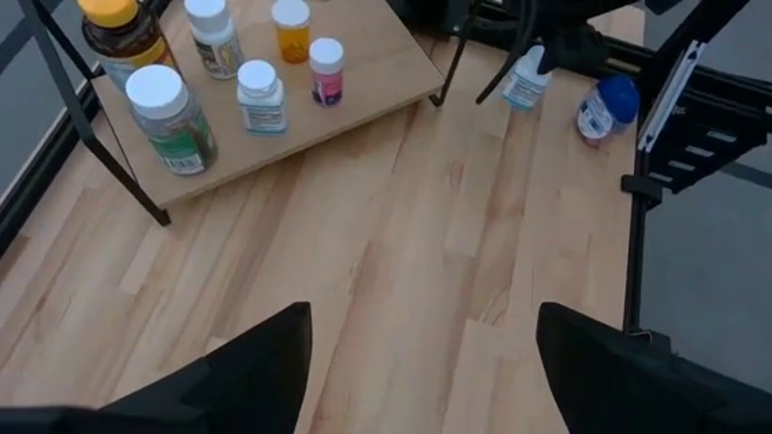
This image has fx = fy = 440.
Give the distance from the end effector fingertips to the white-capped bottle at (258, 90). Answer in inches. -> 17 inches from the fingertips.
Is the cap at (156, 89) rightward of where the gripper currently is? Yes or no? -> No
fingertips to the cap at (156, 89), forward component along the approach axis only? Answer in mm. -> The cap at (156, 89) is 334 millimetres ahead.
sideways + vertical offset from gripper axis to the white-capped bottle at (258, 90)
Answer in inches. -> Move the gripper 6 inches to the left and 2 inches up.
